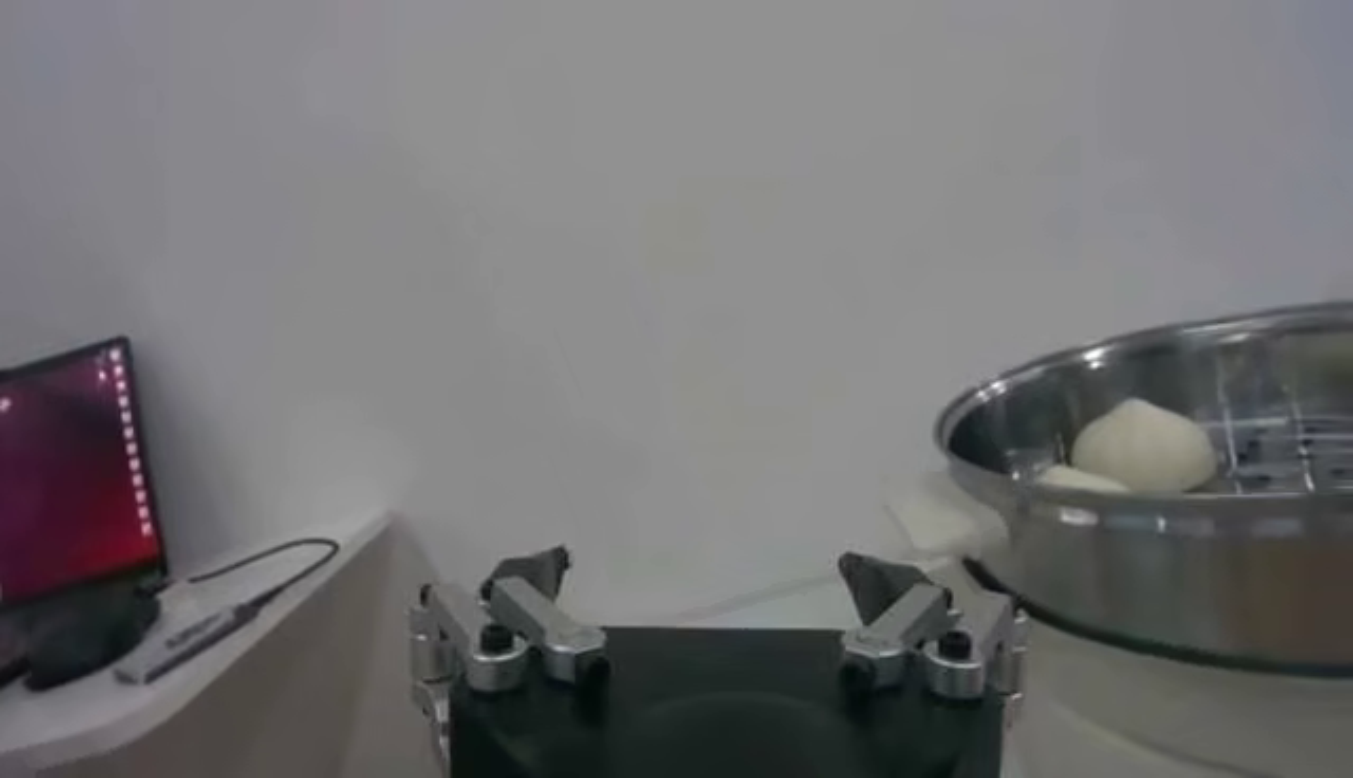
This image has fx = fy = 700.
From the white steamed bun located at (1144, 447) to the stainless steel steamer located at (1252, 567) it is 17 cm.
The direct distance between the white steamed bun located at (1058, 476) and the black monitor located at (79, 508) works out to 87 cm.
